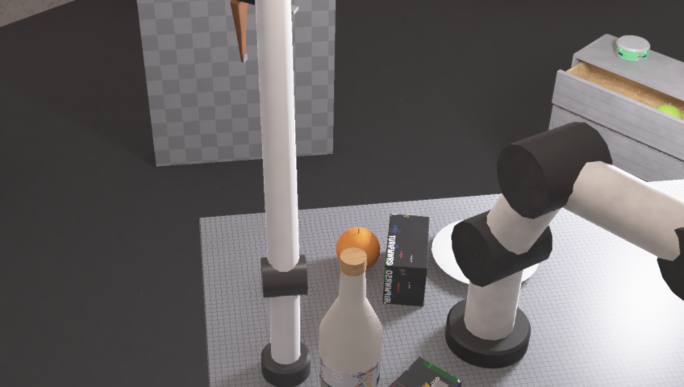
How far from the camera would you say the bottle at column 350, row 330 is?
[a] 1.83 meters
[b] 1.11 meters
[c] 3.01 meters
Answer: b
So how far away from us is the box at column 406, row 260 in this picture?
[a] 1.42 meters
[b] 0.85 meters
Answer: a
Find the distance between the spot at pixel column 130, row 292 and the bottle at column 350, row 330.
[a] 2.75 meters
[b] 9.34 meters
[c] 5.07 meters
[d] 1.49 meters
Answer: d
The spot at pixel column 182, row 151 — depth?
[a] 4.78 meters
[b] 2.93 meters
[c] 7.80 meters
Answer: b
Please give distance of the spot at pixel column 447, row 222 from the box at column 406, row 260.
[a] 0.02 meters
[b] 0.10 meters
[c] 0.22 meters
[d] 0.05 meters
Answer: c
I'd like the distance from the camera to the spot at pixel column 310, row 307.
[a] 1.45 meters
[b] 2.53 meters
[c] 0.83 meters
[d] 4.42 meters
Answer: a
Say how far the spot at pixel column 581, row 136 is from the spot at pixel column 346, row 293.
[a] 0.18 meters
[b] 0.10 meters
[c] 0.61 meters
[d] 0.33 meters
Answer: d
